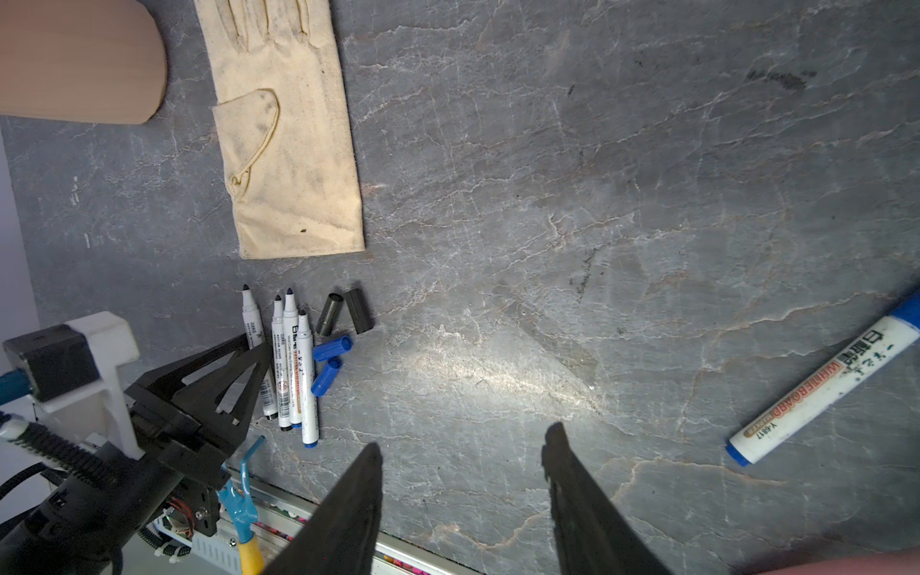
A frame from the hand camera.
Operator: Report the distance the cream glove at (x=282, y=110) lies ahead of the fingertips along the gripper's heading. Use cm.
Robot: 23
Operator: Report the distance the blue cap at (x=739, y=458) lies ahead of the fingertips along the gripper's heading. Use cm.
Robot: 6
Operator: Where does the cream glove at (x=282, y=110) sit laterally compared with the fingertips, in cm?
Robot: 15 left
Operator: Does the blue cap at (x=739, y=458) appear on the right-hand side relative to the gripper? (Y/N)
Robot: Y
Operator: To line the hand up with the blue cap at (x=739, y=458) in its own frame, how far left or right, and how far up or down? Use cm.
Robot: 16 right, 9 down
